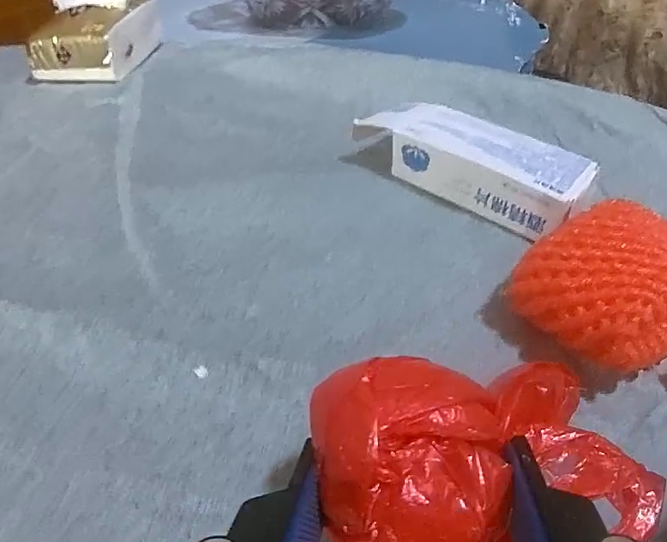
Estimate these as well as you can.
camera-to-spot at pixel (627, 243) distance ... 20 centimetres
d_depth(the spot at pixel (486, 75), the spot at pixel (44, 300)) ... 17 centimetres
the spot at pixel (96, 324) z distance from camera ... 21 centimetres
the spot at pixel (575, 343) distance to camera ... 18 centimetres
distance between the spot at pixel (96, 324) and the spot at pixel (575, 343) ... 20 centimetres
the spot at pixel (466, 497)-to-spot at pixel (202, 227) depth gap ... 16 centimetres
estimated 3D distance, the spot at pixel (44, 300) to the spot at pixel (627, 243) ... 26 centimetres
